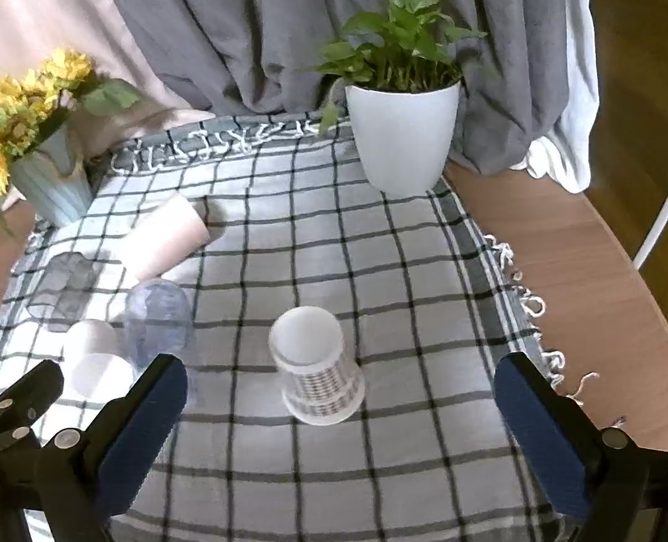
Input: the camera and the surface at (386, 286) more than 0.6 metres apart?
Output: no
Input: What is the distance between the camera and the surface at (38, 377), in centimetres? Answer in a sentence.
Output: The distance from the camera to the surface at (38, 377) is 14 centimetres.
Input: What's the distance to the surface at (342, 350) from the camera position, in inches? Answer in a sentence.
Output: The estimated depth of the surface at (342, 350) from the camera is 11 inches.
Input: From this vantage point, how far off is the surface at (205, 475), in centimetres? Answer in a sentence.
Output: The camera sees the surface at (205, 475) at a depth of 29 centimetres.
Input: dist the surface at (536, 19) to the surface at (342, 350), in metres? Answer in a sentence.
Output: Between the surface at (536, 19) and the surface at (342, 350), the distance is 0.43 metres.
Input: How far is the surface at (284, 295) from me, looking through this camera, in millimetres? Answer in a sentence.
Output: The depth of the surface at (284, 295) is 416 millimetres.
